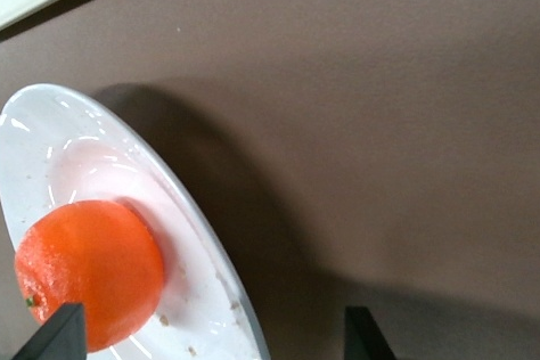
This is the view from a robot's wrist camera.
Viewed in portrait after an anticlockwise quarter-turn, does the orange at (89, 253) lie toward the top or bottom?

bottom

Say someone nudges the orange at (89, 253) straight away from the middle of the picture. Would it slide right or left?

left

